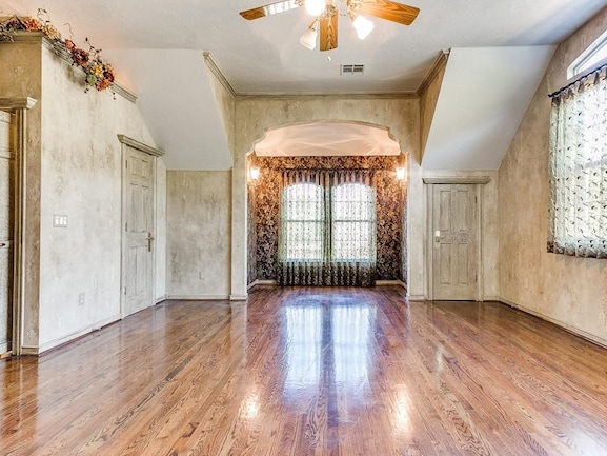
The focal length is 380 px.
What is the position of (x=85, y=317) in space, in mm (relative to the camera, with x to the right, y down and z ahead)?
(-2397, 983, 4298)

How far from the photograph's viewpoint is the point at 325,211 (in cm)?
822

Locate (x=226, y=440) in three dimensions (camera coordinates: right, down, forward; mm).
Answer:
(-414, 1148, 2107)

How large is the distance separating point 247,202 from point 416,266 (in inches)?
123

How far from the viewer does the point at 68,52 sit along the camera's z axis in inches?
152

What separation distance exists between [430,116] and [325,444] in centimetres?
470

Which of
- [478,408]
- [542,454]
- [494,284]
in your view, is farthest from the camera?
[494,284]

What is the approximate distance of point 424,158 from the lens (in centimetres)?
597

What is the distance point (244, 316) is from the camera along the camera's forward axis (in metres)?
5.12

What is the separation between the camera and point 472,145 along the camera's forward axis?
18.8 feet

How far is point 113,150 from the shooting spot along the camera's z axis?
486 cm

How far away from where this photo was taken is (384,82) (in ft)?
18.3

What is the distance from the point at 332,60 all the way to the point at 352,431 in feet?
13.7

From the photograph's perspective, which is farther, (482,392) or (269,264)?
(269,264)

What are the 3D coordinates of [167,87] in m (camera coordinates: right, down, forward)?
(-1.82, -1.88, 5.14)

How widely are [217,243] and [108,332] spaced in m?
2.22

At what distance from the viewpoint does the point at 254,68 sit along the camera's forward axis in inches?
203

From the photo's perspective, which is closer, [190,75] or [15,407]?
[15,407]

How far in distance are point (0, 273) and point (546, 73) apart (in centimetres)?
641

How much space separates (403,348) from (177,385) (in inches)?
81.9

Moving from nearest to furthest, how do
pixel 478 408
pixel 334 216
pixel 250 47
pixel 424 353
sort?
pixel 478 408 → pixel 424 353 → pixel 250 47 → pixel 334 216

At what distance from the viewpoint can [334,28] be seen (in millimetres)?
2947
